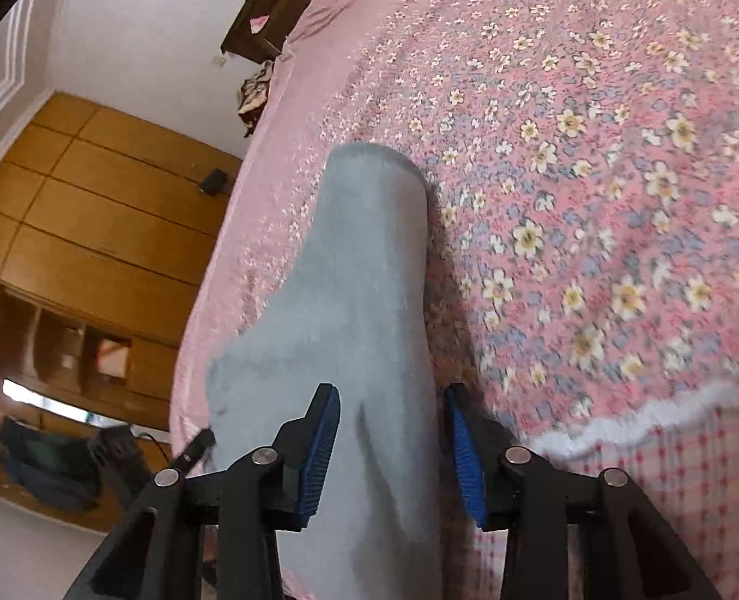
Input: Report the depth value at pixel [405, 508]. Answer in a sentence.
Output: The depth at pixel [405, 508] is 0.10 metres.
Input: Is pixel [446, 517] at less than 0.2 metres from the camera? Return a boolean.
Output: true
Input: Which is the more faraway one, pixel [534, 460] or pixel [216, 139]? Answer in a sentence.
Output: Given pixel [534, 460] and pixel [216, 139], the farther one from the lens is pixel [216, 139].
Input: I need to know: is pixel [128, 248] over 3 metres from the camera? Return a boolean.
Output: false
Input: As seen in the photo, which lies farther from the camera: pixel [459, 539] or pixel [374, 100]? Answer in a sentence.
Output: From the camera's viewpoint, the farther of pixel [459, 539] and pixel [374, 100] is pixel [374, 100].
